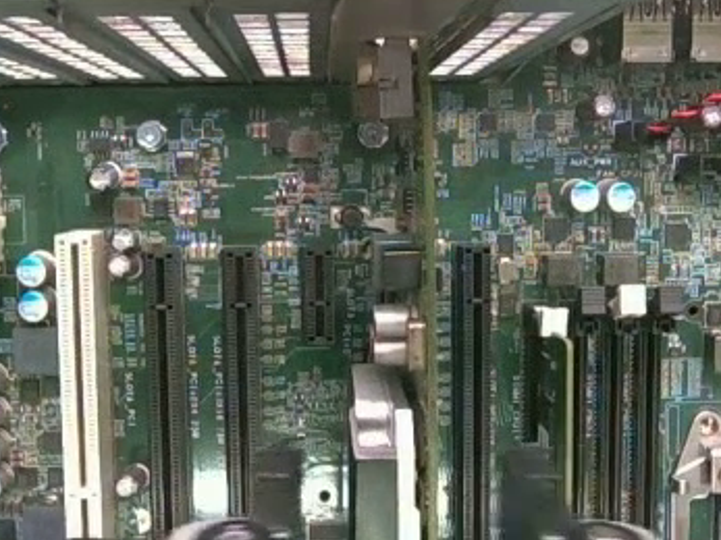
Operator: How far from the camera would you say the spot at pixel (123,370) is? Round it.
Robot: about 0.22 m
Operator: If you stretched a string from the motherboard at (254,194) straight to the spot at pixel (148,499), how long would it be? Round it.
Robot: about 0.09 m
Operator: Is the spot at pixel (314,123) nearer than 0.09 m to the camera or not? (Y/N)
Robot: N
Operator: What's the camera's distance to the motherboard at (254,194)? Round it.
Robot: about 0.22 m
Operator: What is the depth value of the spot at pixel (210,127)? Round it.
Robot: about 0.21 m
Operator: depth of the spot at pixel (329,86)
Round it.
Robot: about 0.21 m
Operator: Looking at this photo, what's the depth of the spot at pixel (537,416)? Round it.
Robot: about 0.22 m
